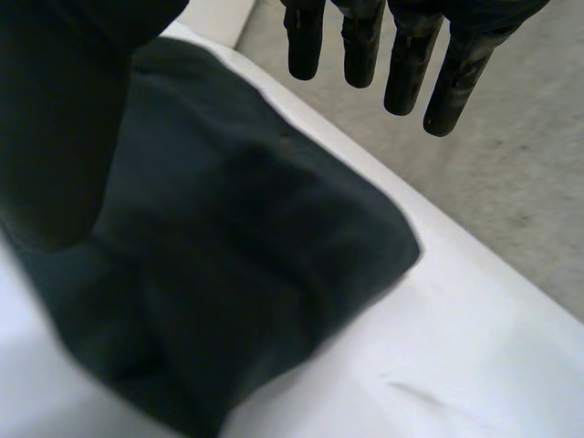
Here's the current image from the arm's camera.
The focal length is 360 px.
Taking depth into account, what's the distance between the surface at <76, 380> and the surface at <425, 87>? around 71.8 centimetres
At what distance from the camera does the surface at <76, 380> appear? around 12.7 centimetres
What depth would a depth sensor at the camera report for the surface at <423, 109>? around 68.9 centimetres
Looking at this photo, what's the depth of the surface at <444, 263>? around 43.5 centimetres
